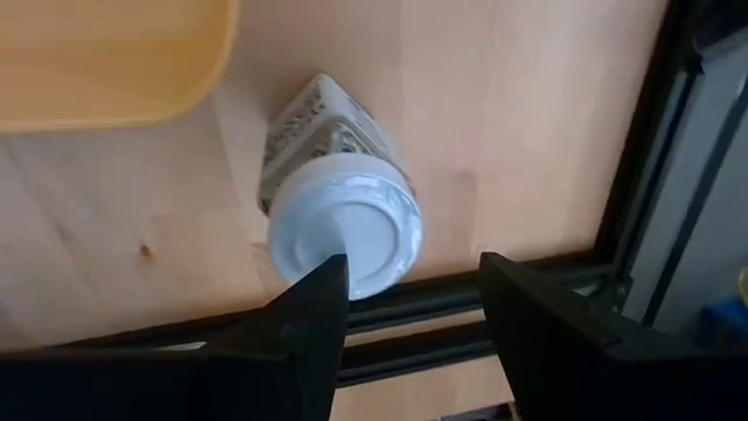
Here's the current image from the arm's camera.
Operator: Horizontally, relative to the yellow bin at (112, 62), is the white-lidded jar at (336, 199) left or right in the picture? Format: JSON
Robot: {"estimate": "right"}
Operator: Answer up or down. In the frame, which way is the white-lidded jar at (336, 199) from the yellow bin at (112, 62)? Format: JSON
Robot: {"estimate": "down"}
